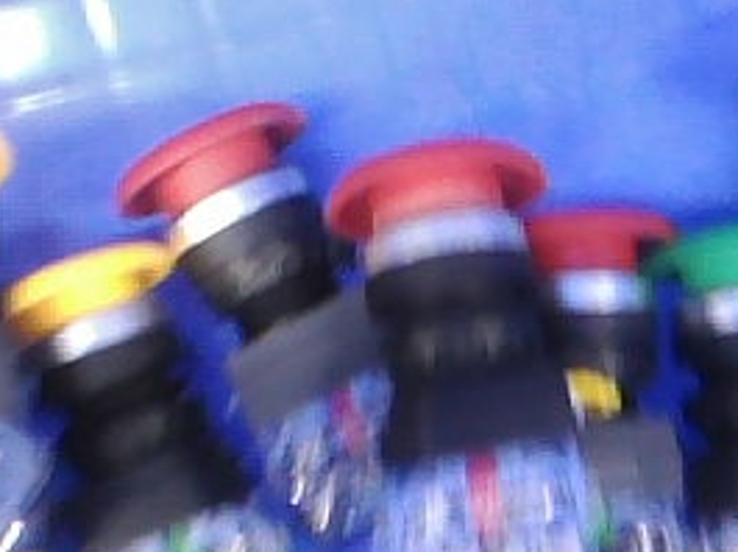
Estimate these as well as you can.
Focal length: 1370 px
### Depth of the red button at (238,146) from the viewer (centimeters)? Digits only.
24.2

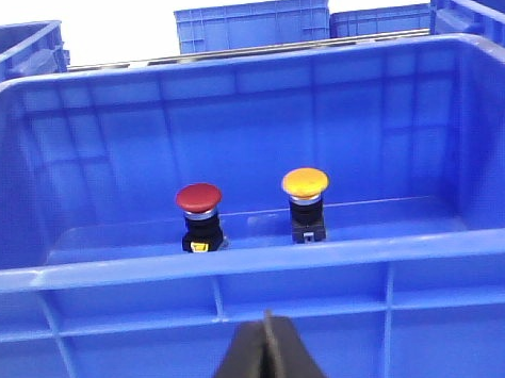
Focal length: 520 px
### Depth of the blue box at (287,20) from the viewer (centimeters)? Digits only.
139.3

